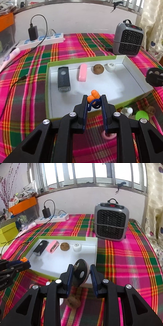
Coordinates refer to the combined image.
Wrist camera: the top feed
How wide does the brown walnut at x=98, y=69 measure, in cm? 3.0
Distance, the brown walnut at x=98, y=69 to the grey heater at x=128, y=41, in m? 0.160
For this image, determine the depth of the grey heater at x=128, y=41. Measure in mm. 275
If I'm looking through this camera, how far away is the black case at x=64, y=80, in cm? 18.3
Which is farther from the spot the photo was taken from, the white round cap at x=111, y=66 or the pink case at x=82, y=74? white round cap
